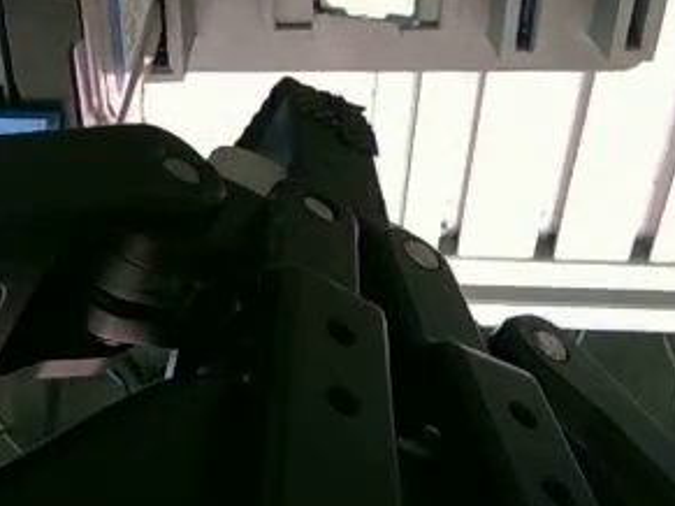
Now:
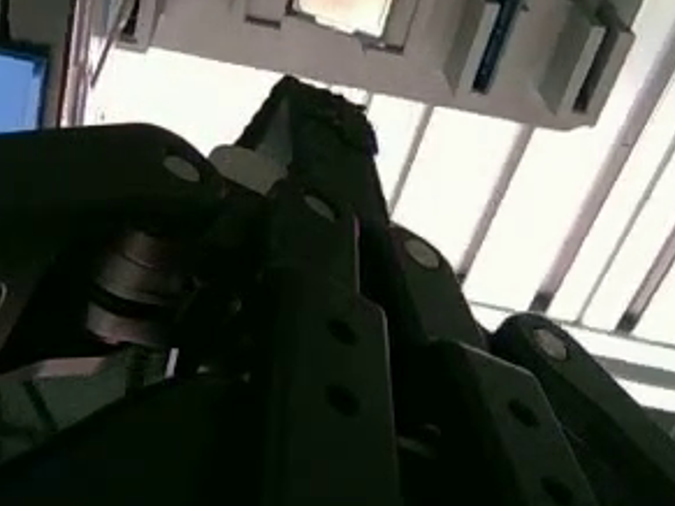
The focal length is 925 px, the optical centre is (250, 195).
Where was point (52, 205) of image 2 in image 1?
on the gripper
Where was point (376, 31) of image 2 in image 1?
[408, 10]
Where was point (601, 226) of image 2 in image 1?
out of view
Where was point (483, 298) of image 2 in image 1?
[581, 254]
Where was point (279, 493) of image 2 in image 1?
on the gripper
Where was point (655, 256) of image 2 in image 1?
out of view
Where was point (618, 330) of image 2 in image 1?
out of view
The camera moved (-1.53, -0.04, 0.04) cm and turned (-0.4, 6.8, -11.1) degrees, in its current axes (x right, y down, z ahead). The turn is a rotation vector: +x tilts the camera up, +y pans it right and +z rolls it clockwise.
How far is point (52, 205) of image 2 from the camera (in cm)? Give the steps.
Match in image 1: it moves with the camera, so can't triangulate
Depth ≈ 9.6 cm
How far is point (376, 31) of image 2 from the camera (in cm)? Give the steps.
Match in image 1: (408, 10)
Lens distortion: small
With the camera's turn undone = (408, 10) rotated by (0.4, -6.8, 11.1) degrees = (330, 29)
Parallax in x = 330 − 376 = -46 px
Pixels from centre = 330 − 250 = 80 px
Depth = (focal length × move right − pixels from centre × move ahead) ÷ parallax = (925 × (-1.53) − 80 × 0.04) ÷ (-46) = (-1415.25 − 3.2) ÷ (-46) = -1418.45 ÷ (-46) = 30.8 cm
